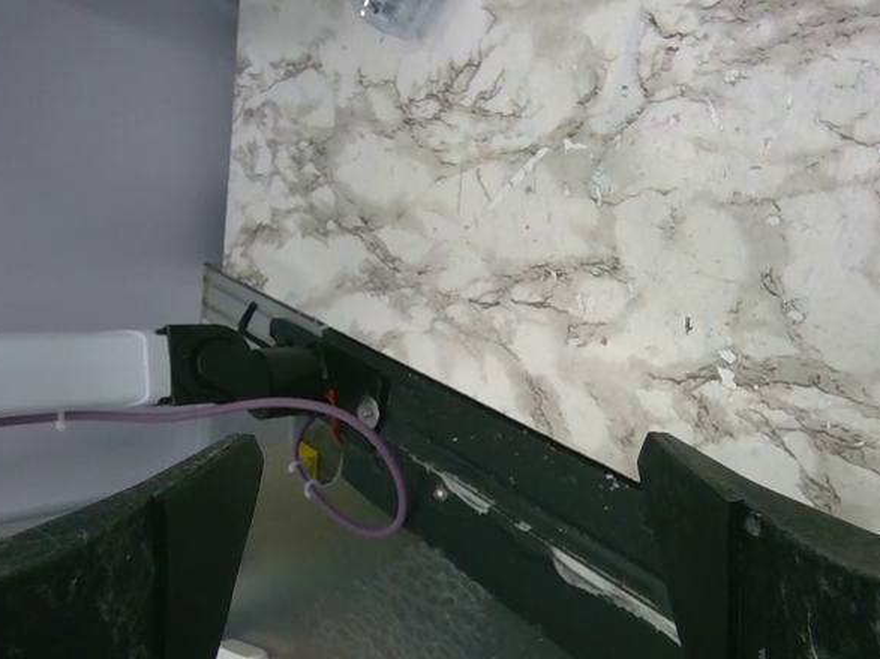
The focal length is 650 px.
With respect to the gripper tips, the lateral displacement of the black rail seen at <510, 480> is 1.3 in to the right.
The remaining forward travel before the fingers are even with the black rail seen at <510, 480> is 5.5 in.
